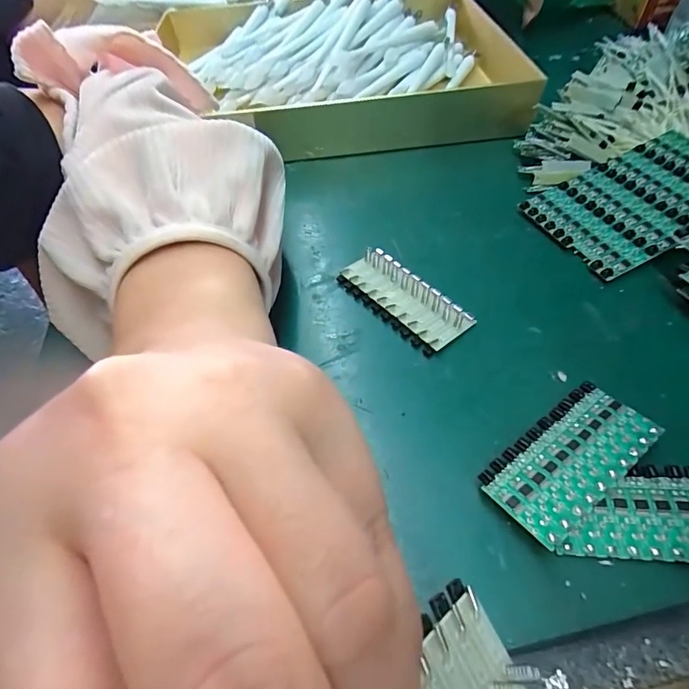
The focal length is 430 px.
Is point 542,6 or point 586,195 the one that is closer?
point 586,195

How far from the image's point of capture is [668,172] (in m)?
0.288

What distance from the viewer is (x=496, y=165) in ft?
1.099

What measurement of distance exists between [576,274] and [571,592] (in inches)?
6.91

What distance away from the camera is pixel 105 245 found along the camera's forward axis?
172 millimetres

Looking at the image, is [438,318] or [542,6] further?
[542,6]

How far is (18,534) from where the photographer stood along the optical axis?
6.3cm

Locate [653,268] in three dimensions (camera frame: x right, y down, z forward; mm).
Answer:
(181, -45, 254)

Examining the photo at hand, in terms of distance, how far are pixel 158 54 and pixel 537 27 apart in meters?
0.468

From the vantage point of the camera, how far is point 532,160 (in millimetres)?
320

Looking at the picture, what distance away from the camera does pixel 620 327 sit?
0.236 metres

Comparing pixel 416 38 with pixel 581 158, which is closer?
pixel 581 158

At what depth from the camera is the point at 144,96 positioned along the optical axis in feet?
0.736

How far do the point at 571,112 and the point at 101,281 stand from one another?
323mm

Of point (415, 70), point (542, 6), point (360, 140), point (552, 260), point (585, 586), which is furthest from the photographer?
point (542, 6)

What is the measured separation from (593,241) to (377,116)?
7.14 inches

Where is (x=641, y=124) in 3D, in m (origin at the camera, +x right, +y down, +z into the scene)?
(0.218, -0.162, 0.318)

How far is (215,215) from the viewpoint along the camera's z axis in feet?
0.584

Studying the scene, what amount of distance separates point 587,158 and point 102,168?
0.303m

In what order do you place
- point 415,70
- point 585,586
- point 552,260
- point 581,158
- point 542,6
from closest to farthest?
point 585,586 < point 552,260 < point 581,158 < point 415,70 < point 542,6

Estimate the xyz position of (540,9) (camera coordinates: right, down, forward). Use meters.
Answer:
(0.215, -0.367, 0.476)

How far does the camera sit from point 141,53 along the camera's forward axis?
0.241 metres

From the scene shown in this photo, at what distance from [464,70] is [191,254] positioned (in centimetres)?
39.8
